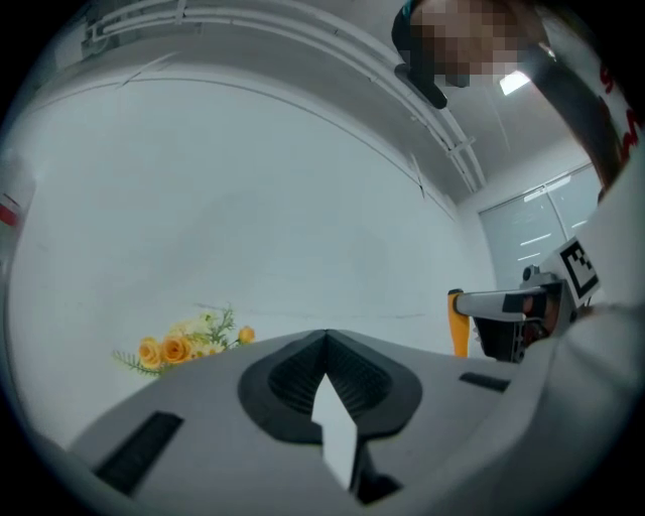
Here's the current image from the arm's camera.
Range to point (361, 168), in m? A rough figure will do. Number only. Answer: 0.68
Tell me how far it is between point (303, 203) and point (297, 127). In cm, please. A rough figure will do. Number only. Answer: 41
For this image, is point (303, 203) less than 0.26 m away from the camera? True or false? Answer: false
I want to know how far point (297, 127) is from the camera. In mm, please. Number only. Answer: 545
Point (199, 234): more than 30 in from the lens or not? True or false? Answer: false
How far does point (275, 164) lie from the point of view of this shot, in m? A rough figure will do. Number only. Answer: 0.45
